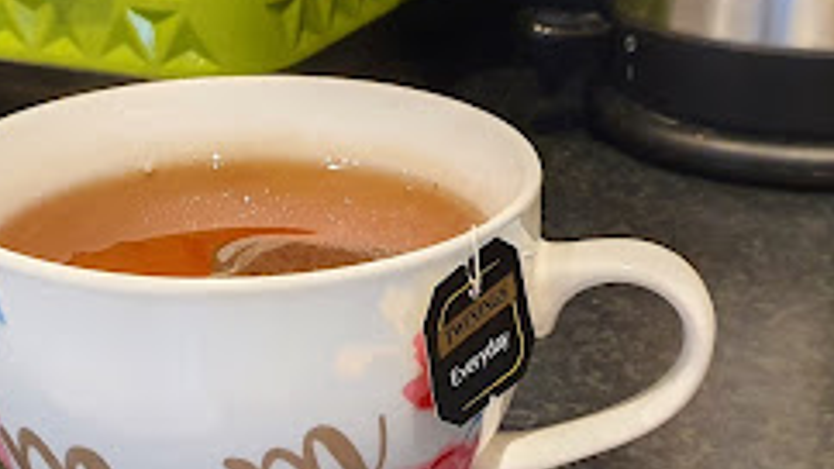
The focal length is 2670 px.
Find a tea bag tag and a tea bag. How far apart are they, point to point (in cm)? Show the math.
Tea bag tag: at (477, 332), depth ≈ 44.7 cm
Tea bag: at (284, 256), depth ≈ 47.3 cm
Offset in the image plane ≈ 3.6 cm
Depth offset = 47.3 - 44.7 = 2.6 cm
Distance = √(offset in the image plane² + depth offset²) = √(3.6² + 2.6²) = 4.4 cm
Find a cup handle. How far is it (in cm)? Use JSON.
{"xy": [625, 415], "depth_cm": 47.6}
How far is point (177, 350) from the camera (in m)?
0.42
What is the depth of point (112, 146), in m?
0.50
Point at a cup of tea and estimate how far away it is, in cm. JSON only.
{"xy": [270, 339], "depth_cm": 42.6}
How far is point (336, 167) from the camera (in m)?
0.51
